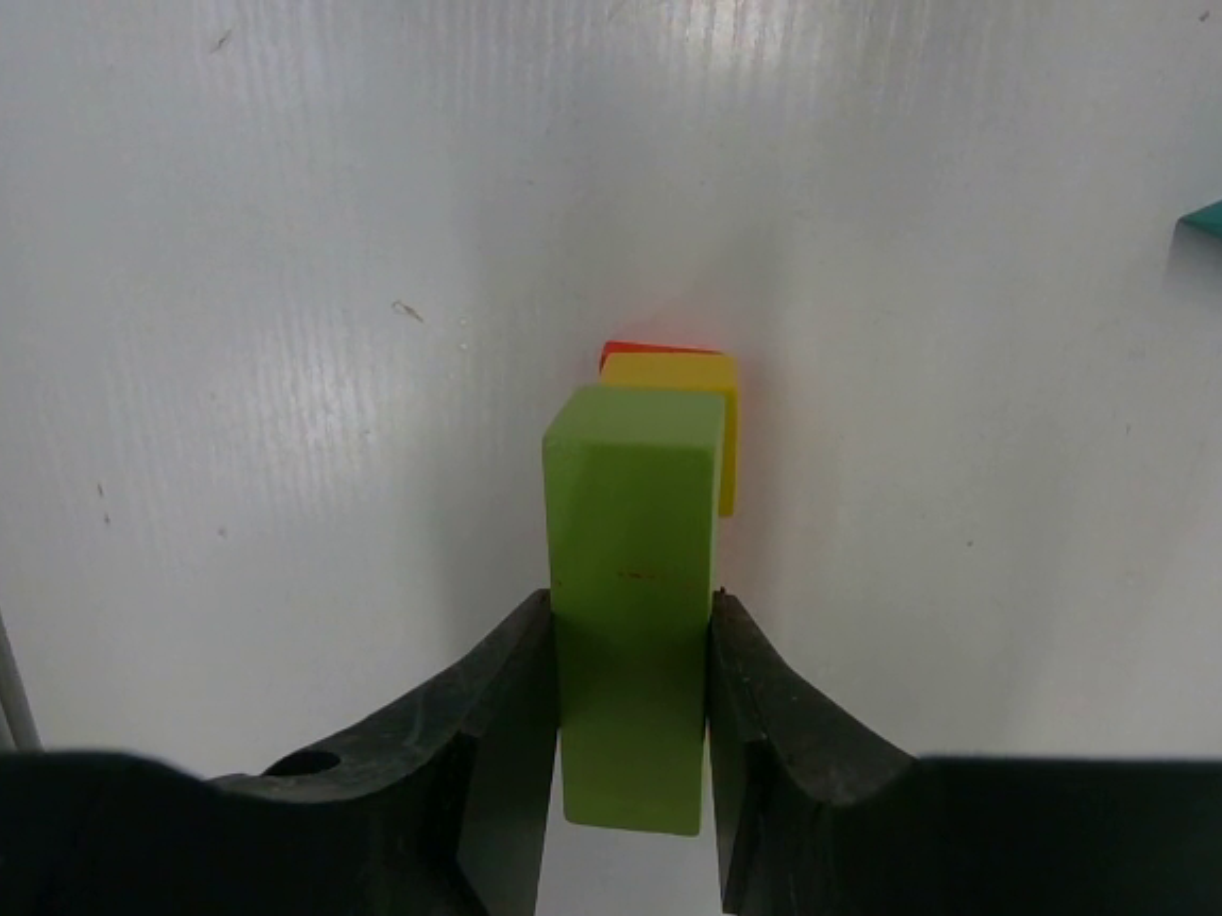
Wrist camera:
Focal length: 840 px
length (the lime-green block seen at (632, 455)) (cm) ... 7.6
